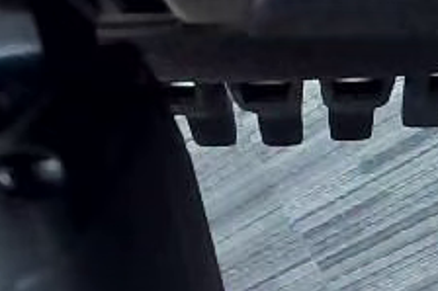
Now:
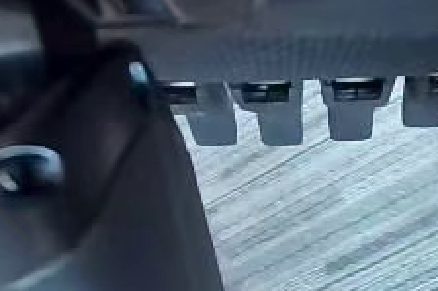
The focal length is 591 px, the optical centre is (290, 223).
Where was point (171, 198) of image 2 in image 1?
on the gripper
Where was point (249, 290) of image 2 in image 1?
[283, 193]
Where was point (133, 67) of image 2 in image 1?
on the gripper
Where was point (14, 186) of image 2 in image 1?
on the gripper
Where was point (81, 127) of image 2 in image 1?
on the gripper
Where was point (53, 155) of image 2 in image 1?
on the gripper
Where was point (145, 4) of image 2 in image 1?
on the gripper
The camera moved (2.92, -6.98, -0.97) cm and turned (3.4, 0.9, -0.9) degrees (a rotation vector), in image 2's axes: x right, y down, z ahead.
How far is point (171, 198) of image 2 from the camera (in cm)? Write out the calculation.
Same point in image 1: it moves with the camera, so can't triangulate
Depth by eye ≈ 6.7 cm
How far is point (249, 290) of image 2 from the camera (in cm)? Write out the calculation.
Same point in image 1: (283, 193)
Lens distortion: small
Without the rotation = (283, 193) rotated by (-3.4, -0.9, 0.9) degrees = (274, 228)
Parallax in y = 228 − 290 = -62 px
Pixels from centre = 228 − 223 = 5 px
Depth = (focal length × move down − pixels from centre × move ahead) ÷ parallax = (591 × (-6.98) − 5 × (-0.97)) ÷ (-62) = (-4125.18 − (-4.85)) ÷ (-62) = -4120.33 ÷ (-62) = 66.5 cm
